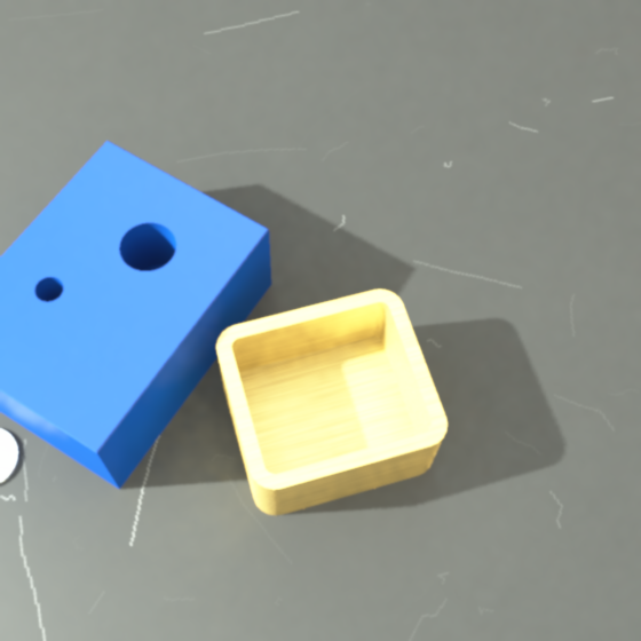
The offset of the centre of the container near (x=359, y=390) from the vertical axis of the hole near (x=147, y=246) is 0.09 m.
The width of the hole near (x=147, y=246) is 0.02 m.
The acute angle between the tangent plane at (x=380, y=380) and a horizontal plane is 0°.
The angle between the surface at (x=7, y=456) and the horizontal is 0°.
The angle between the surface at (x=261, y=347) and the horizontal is 90°.
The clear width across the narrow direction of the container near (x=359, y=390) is 0.06 m.
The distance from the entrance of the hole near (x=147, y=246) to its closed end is 0.03 m.
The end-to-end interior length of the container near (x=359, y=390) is 0.06 m.
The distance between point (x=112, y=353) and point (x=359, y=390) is 0.10 m.
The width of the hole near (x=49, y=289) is 0.01 m.
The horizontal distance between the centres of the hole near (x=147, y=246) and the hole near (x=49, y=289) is 0.04 m.
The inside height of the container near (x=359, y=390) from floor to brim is 0.03 m.
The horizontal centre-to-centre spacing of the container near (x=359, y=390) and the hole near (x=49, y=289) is 0.11 m.
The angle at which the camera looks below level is 64°.
